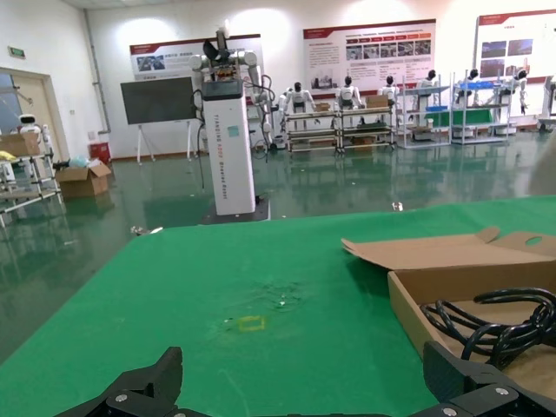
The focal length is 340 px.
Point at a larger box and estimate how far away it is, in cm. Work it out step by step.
Location: (20, 143)
Edges: (19, 134), (20, 156)
Apparent size = √((20 − 19)² + (156 − 134)²) = 22 px
True size ≈ 27.3 cm
Distance = focal length × true size / apparent size = 340 × 27.3 / 22 = 421.9 cm
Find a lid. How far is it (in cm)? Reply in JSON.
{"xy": [479, 248], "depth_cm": 62.3}
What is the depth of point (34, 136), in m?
4.426
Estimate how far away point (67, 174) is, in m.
4.735
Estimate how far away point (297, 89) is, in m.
6.124
